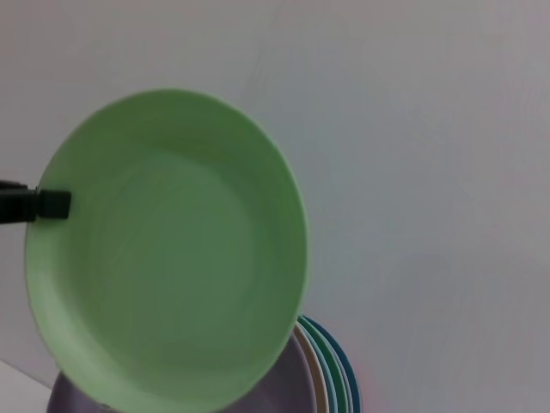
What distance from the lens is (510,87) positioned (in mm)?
566

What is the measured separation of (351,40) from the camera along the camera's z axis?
0.639 m

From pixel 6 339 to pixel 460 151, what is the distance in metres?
0.614

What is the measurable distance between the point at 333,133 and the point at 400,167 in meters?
0.089

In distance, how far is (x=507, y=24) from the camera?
582mm

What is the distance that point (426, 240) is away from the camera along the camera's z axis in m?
0.557

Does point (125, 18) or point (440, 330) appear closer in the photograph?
point (440, 330)

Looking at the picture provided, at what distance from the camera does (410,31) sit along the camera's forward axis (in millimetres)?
617

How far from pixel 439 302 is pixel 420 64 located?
0.270 metres

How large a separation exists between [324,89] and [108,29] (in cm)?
33.2

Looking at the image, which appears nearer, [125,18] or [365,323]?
[365,323]

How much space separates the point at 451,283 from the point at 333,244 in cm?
13.0

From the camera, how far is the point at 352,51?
634 mm

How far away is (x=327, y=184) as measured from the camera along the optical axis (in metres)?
0.605

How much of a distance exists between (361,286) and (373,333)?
0.167 feet

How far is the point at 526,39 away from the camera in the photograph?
57.2cm

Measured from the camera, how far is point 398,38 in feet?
2.034

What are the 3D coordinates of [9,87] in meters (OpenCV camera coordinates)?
(-0.397, -0.176, 0.770)

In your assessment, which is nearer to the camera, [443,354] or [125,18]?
[443,354]

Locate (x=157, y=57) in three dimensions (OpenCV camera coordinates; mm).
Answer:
(-168, -205, 713)

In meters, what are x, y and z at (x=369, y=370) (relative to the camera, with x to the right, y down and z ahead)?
(0.091, 0.168, 0.541)
